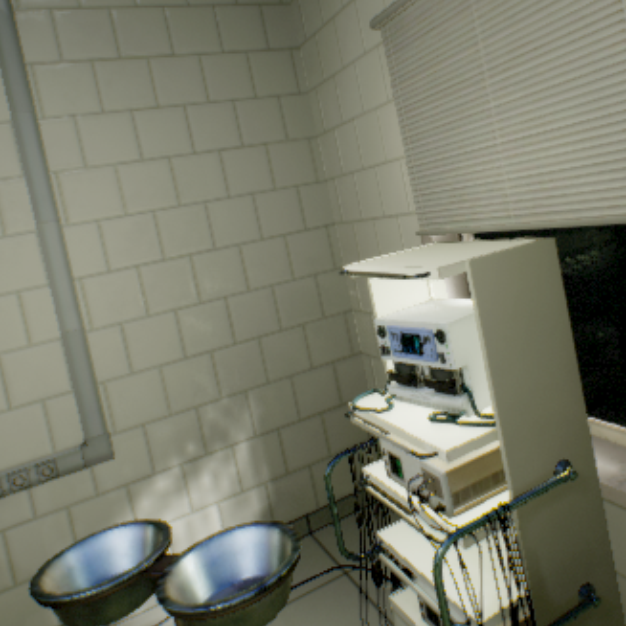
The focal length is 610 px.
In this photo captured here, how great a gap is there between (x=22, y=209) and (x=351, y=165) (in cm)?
151

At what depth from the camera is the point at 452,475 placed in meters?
1.58

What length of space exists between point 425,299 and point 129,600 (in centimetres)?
123

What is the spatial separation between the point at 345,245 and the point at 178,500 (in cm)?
151

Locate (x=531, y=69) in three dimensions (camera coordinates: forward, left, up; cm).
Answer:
(167, -65, 72)

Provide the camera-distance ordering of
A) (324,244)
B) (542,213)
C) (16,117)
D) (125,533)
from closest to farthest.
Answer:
(542,213), (125,533), (16,117), (324,244)

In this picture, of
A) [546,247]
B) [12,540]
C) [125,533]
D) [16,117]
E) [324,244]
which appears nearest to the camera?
[546,247]

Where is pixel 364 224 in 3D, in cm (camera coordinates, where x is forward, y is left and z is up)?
(310, -28, 46)

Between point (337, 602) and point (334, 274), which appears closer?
point (337, 602)

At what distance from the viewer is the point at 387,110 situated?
2.58 metres

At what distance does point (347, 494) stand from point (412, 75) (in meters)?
2.36

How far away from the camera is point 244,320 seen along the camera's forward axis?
3.32 meters

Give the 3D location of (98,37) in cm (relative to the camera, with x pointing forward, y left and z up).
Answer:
(295, 101, 133)

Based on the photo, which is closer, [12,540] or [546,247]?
[546,247]

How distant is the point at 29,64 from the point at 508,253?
8.09ft

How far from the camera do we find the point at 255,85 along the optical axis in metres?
3.22

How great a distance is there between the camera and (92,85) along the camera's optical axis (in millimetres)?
2967

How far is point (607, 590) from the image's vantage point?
165cm

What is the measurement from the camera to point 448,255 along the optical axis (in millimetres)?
1627

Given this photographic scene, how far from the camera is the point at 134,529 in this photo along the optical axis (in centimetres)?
224

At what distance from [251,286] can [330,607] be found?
1529mm

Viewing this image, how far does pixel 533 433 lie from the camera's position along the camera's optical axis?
1.53 metres

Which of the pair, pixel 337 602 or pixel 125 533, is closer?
pixel 125 533
